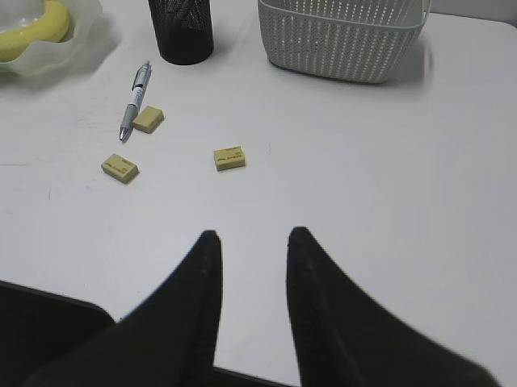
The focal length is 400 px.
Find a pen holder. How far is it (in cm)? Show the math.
Pixel: (182, 22)
Edges: (155, 33), (211, 28)
Apparent span = √((211 - 155)² + (33 - 28)²) = 56 px
Actual span ≈ 7.3 cm
Distance = focal length × actual span / apparent span = 400 × 7.3 / 56 = 52.1 cm
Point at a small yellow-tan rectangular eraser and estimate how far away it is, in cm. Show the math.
Pixel: (117, 167)
Edges: (106, 160), (134, 176)
Apparent span = √((134 - 106)² + (176 - 160)²) = 32 px
Actual span ≈ 3.4 cm
Distance = focal length × actual span / apparent span = 400 × 3.4 / 32 = 42.5 cm
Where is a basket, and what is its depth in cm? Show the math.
Pixel: (356, 40)
Edges: (262, 41), (414, 41)
Apparent span = 414 - 262 = 152 px
Actual span ≈ 18.1 cm
Distance = focal length × actual span / apparent span = 400 × 18.1 / 152 = 47.6 cm
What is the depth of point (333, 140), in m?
0.46
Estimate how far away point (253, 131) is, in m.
0.46
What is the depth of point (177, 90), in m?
0.51
